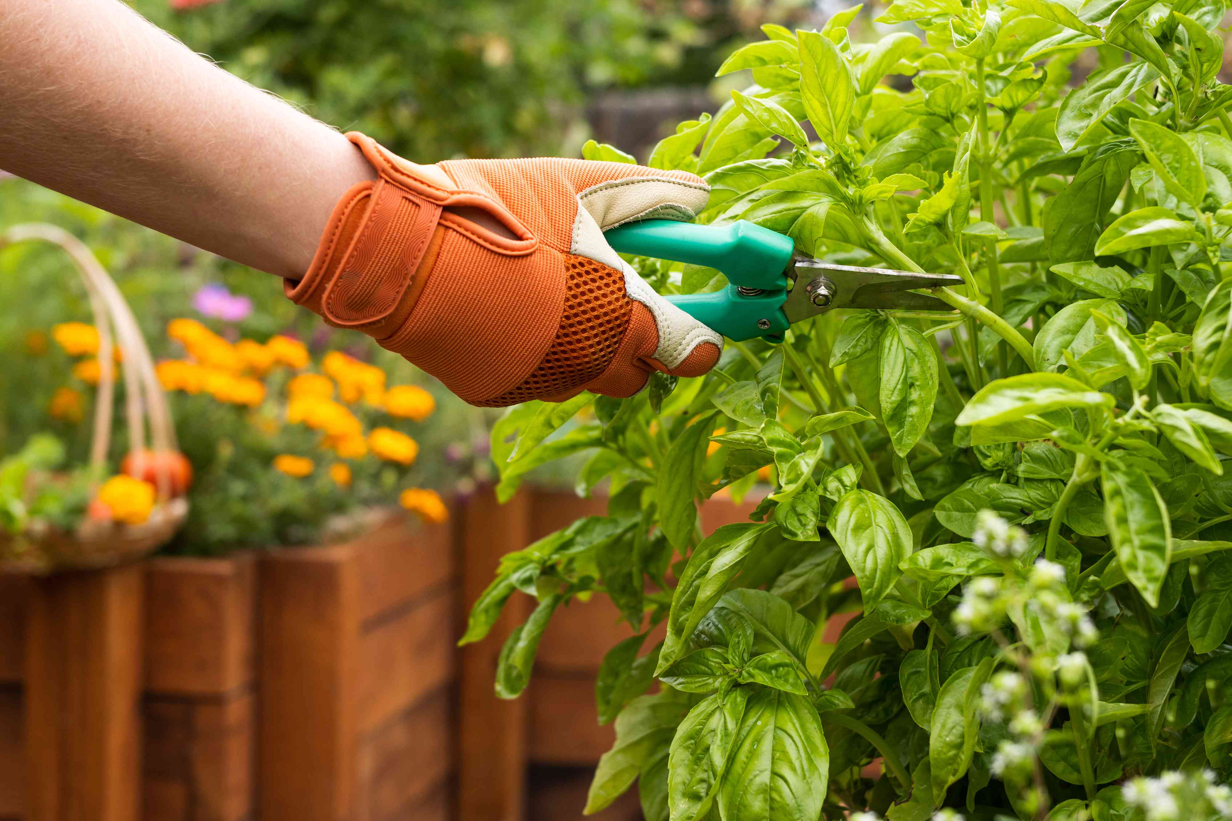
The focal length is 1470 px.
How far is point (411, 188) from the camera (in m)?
0.69
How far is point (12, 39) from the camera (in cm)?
63.7
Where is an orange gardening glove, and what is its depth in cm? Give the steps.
Position in the image: (504, 279)
Edge pixels: (323, 246), (719, 335)
Apparent span = √((719 − 323)² + (335 − 246)²) = 406 px
Real span ≈ 19.5 cm
Depth = focal length × real span / apparent span = 1470 × 19.5 / 406 = 70.6 cm
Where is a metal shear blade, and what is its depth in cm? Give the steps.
Position in the image: (858, 288)
Edge pixels: (791, 288), (960, 284)
Apparent span = √((960 − 791)² + (288 − 284)²) = 169 px
Real span ≈ 7.9 cm
Depth = focal length × real span / apparent span = 1470 × 7.9 / 169 = 68.7 cm
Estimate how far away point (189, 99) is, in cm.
66.5
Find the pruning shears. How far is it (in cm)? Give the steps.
Position in the image: (770, 276)
Edge pixels: (608, 241), (950, 308)
Apparent span = √((950 − 608)² + (308 − 241)²) = 349 px
Real span ≈ 16.5 cm
Depth = focal length × real span / apparent span = 1470 × 16.5 / 349 = 69.5 cm
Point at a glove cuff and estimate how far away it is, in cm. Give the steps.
Position in the image: (372, 249)
Edge pixels: (340, 325), (407, 172)
Apparent span = √((407 − 340)² + (325 − 172)²) = 167 px
Real span ≈ 7.8 cm
Depth = focal length × real span / apparent span = 1470 × 7.8 / 167 = 68.7 cm
